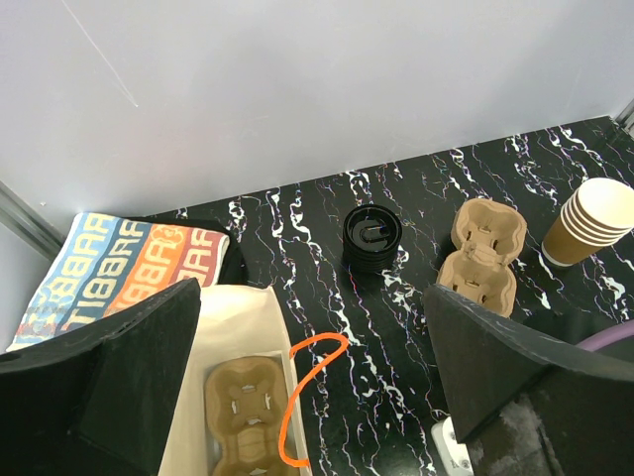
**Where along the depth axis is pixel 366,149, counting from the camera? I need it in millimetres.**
About 717 mm

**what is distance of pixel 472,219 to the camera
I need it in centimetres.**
About 64.4 cm

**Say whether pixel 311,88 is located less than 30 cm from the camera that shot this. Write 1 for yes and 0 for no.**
0

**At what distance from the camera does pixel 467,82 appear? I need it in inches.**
About 25.4 in

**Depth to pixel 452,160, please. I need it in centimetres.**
About 77.3 cm

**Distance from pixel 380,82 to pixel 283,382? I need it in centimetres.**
About 46.2 cm

